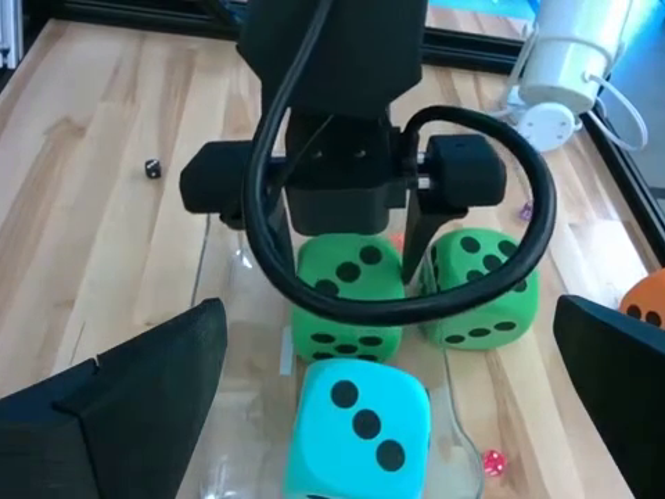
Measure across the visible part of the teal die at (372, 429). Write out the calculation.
True size ~ 7.9 cm
Edge pixels: (295, 429), (430, 429)
Apparent size = 430 - 295 = 135 px
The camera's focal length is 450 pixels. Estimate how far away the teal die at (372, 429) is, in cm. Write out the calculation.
Depth = focal length * true size / apparent size = 450 * 7.9 / 135 = 26.3 cm
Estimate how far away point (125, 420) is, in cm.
6.8
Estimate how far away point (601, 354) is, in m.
0.09
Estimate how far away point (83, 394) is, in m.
0.06
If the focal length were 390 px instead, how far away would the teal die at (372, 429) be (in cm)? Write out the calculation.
Depth = focal length * true size / apparent size = 390 * 7.9 / 135 = 22.8 cm
